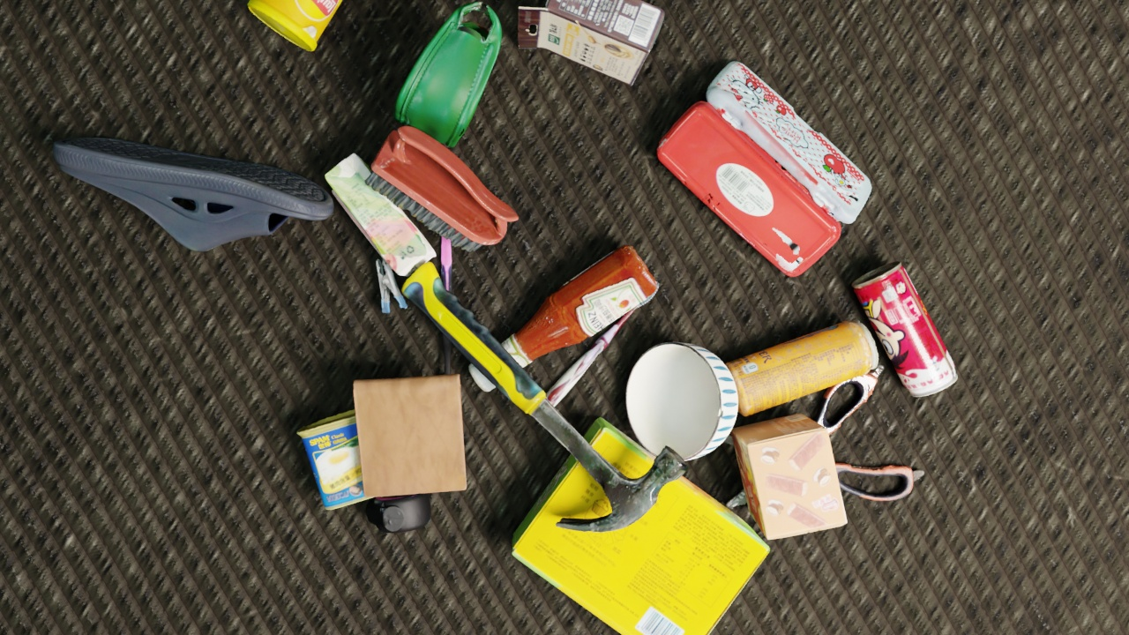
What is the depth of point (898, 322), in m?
0.805
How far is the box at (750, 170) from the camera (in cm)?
81.8
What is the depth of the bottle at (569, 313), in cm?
81.4
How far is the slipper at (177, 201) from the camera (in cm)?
78.1
